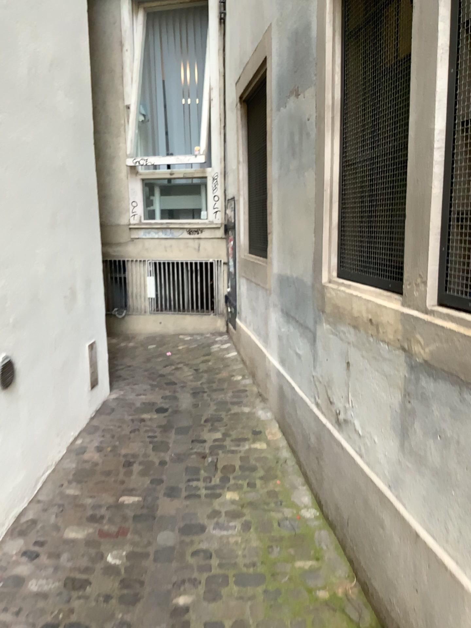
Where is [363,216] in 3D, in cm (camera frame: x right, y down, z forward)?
(52, -37, 212)

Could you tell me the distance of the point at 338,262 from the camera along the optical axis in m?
2.37

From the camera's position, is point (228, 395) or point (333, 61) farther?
point (228, 395)

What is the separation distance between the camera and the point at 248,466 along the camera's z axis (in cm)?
283

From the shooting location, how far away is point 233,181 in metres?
4.62

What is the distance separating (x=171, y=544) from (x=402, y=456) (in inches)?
44.4

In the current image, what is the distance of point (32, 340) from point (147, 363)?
2.04 m

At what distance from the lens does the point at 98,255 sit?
3816 millimetres

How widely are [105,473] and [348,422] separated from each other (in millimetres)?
1358

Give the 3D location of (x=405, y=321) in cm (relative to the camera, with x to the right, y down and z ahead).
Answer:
(50, 4, 156)

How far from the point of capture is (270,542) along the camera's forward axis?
2217mm

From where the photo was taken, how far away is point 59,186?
2945 millimetres

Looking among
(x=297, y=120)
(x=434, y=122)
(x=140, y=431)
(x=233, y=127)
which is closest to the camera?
(x=434, y=122)

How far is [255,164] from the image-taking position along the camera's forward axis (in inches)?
165

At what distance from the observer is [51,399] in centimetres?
282

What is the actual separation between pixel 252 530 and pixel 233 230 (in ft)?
9.65

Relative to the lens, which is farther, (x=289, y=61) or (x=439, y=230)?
(x=289, y=61)

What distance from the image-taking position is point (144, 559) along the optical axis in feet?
7.00

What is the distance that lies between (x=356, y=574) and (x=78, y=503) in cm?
131

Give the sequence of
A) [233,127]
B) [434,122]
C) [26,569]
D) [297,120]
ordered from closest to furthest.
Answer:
[434,122], [26,569], [297,120], [233,127]

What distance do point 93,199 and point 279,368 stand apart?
67.9 inches

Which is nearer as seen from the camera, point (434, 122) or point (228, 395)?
point (434, 122)

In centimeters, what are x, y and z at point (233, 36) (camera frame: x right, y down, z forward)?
(-1, -228, 445)
